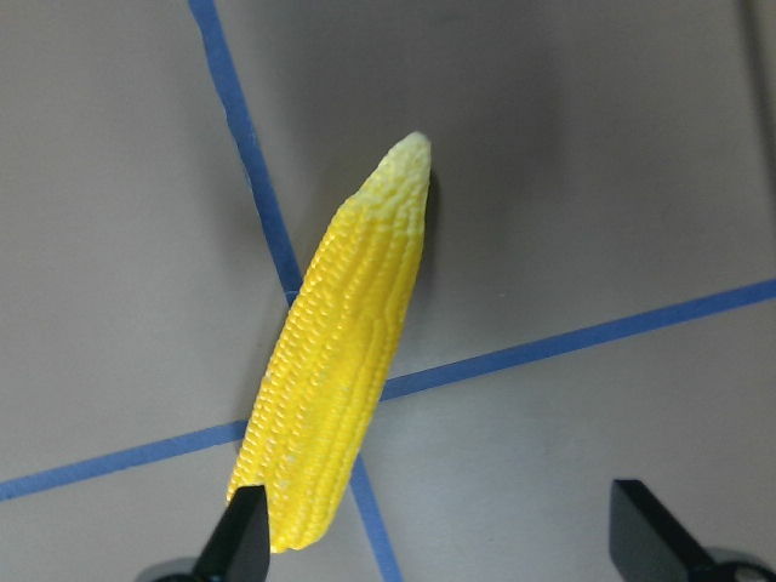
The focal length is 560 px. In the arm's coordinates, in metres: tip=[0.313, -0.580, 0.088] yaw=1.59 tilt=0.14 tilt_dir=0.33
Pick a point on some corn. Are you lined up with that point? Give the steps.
Corn: at (327, 370)
Going straight down, the gripper lands at: (408, 357)
Gap right in the image ≈ -0.034 m
Gap up in the image ≈ 0.013 m (measured in the arm's xy plane; from this camera angle, the point appears below the landing spot)
Image right, in the arm's axes = (cos(yaw), sin(yaw)) = (cos(1.59), sin(1.59)) = (-0.019, 1.000)
Image up, in the arm's axes = (-sin(yaw), cos(yaw)) = (-1.000, -0.019)
Move = gap right * image right + gap up * image up = -0.034 * (-0.019, 1.000) + 0.013 * (-1.000, -0.019) = (-0.012, -0.034) m
Goal = tip + move = (0.313, -0.580) + (-0.012, -0.034) = (0.301, -0.614) m
Distance to move = sqrt((-0.012)^2 + (-0.034)^2) = 0.036 m
Lined up (within 0.02 m)? 0.036 >= 0.02, so no
